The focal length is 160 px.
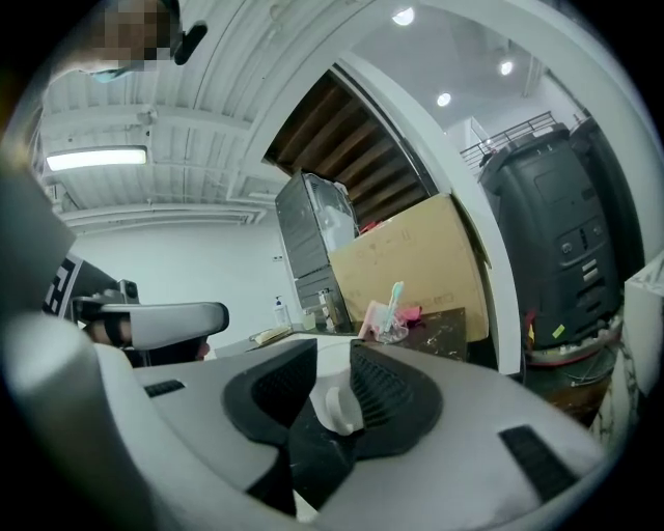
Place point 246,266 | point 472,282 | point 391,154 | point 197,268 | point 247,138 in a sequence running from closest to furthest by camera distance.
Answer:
point 472,282
point 247,138
point 391,154
point 197,268
point 246,266

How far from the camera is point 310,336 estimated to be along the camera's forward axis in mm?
654

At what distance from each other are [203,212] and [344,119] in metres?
2.19

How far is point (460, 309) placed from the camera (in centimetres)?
36.1

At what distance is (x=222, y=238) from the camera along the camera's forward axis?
2253mm

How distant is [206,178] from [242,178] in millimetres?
627

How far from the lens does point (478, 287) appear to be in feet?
1.16

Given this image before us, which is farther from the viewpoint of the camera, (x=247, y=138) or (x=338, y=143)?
(x=338, y=143)

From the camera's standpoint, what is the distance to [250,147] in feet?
4.34

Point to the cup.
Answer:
[336,408]

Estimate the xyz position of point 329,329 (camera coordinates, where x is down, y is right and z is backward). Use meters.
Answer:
(0.284, -0.017, -0.642)

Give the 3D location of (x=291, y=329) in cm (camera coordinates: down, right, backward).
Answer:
(37.0, -23.7, -82.4)

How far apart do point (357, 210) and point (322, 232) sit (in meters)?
1.39

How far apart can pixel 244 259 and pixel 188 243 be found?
3.035 ft

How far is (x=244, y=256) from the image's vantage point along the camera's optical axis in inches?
95.72

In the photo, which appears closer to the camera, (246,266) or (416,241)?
(416,241)

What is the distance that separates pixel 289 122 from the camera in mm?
1360

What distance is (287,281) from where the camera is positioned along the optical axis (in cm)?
286.2
